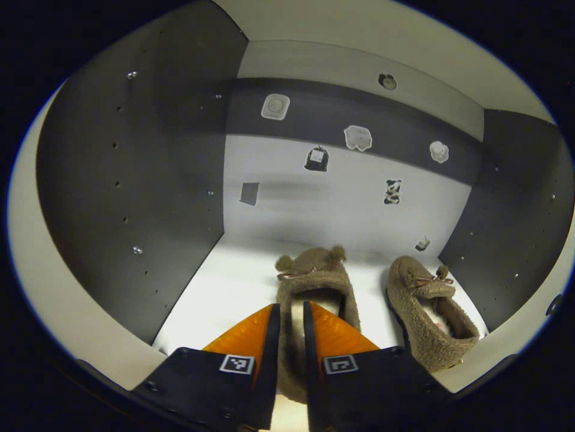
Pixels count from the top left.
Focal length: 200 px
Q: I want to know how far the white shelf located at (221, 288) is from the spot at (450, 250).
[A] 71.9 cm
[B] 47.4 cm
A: [B] 47.4 cm
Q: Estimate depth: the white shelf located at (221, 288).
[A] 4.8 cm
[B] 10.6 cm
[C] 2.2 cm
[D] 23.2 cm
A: [D] 23.2 cm
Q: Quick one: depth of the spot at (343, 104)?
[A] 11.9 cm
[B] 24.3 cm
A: [B] 24.3 cm
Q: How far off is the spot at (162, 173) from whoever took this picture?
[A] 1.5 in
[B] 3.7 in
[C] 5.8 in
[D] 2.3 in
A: [C] 5.8 in
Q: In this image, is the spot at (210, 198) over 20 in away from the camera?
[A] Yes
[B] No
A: [B] No
